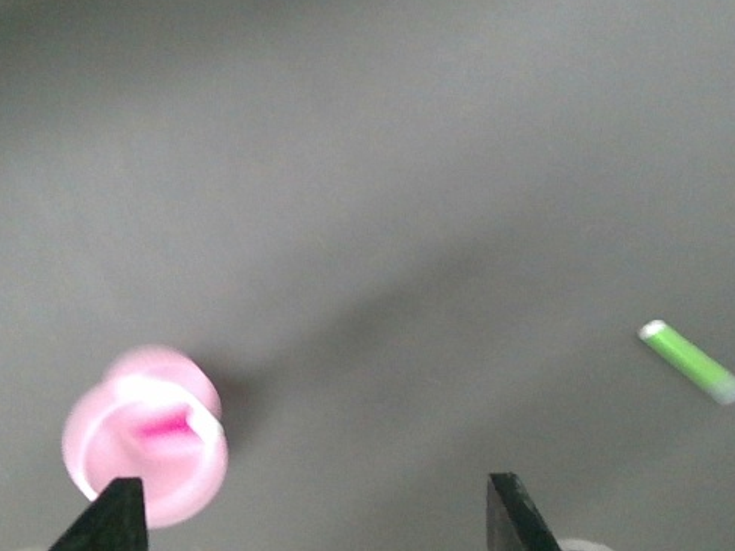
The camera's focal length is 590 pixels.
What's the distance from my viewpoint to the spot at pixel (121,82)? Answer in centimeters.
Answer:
42.3 centimeters
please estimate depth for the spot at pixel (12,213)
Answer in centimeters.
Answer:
41.3 centimeters
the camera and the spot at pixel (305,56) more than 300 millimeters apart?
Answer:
yes
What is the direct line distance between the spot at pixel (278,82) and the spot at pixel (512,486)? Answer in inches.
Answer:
15.1 inches
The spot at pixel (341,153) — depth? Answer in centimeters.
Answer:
46.6 centimeters
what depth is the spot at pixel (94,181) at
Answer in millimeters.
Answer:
424 millimeters
